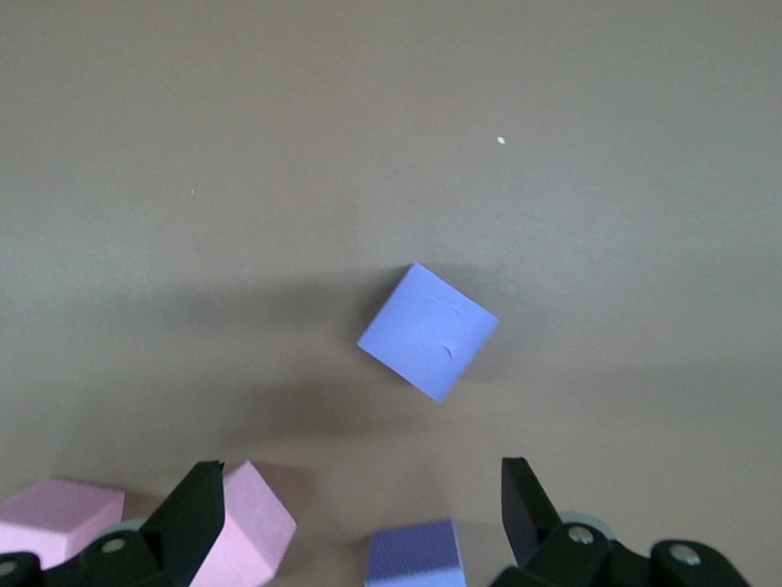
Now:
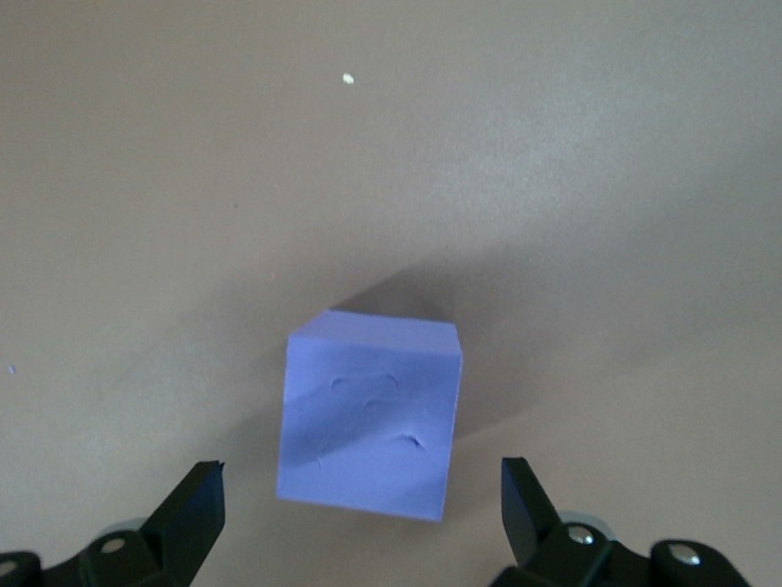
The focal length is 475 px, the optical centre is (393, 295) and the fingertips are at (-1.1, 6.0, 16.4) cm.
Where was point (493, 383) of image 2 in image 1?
[489, 357]
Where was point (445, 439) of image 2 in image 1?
[466, 361]
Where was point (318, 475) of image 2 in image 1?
[387, 342]
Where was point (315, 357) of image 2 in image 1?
[424, 280]
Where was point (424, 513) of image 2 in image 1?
[432, 393]
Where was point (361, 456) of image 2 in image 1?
[417, 345]
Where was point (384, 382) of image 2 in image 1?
[452, 313]
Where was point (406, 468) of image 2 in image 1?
[437, 364]
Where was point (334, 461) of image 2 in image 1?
[401, 339]
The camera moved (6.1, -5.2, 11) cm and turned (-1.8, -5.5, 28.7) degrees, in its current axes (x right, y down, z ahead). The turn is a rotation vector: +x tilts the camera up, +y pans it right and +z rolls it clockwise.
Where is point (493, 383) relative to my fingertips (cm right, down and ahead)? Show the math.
Same point in image 1: (489, 357)
Lens distortion: small
Without the rotation = (489, 357) rotated by (1.8, 5.5, -28.7) degrees = (550, 278)
Parallax in y = 278 - 383 = -105 px
Pixels from centre = 278 - 295 = -17 px
Depth = (focal length * move down - pixels from centre * move ahead) / parallax = (475 * (-5.2) - (-17) * 11) / (-105) = (-2470 - (-187)) / (-105) = -2283 / (-105) = 21.7 cm
Right of the camera = (x - centre x) * depth / focal length = (493 - 393) * 21.7 / 475 = 4.6 cm
Down from the camera = (y - centre y) * depth / focal length = (383 - 295) * 21.7 / 475 = 4.0 cm
Offset = (right, down, depth) - fingertips = (4.6, 4.0, 21.7) - (-1.1, 6.0, 16.4) = (5.7, -2.0, 5.3) cm
Between the fingers? no
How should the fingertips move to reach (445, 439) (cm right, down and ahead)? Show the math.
Same point in image 1: (466, 361)
Lens distortion: small
Without the rotation = (466, 361) rotated by (1.8, 5.5, -28.7) degrees = (531, 292)
Parallax in y = 292 - 439 = -147 px
Pixels from centre = 292 - 295 = -3 px
Depth = (focal length * move down - pixels from centre * move ahead) / parallax = (475 * (-5.2) - (-3) * 11) / (-147) = (-2470 - (-33)) / (-147) = -2437 / (-147) = 16.6 cm
Right of the camera = (x - centre x) * depth / focal length = (445 - 393) * 16.6 / 475 = 1.8 cm
Down from the camera = (y - centre y) * depth / focal length = (439 - 295) * 16.6 / 475 = 5.0 cm
Offset = (right, down, depth) - fingertips = (1.8, 5.0, 16.6) - (-1.1, 6.0, 16.4) = (2.9, -1.0, 0.2) cm
Between the fingers? maybe
